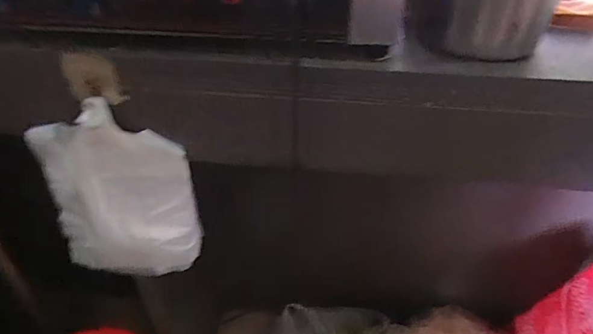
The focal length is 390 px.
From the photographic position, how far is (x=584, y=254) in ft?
2.77

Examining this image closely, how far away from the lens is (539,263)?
86.4 cm

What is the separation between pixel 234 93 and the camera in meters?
0.43

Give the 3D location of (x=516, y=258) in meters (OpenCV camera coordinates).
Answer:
(0.485, 0.202, 0.864)

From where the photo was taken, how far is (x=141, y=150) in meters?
0.47

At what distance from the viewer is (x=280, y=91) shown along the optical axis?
0.42m

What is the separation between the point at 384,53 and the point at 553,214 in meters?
0.63

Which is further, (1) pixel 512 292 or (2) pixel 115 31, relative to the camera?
(1) pixel 512 292

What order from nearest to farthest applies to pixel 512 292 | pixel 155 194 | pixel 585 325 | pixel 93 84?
pixel 93 84
pixel 155 194
pixel 585 325
pixel 512 292

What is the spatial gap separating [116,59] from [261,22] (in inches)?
6.48

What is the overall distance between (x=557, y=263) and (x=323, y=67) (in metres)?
0.78

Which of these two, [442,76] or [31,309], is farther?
[31,309]

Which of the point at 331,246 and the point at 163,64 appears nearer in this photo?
the point at 163,64

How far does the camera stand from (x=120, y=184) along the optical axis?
48.9 centimetres

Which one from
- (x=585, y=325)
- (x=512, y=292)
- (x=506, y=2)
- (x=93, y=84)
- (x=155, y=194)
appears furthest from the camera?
(x=512, y=292)

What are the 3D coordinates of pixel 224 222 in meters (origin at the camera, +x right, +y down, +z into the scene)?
(-0.136, 0.104, 0.740)

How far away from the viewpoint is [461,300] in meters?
0.93

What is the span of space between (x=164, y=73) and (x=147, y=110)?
52 mm

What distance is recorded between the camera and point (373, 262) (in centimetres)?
87.8

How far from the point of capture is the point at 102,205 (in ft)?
1.64

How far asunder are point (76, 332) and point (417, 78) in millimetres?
846

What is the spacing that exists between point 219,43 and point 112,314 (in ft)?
2.26

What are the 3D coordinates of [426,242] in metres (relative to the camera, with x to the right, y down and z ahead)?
(0.282, 0.164, 0.851)
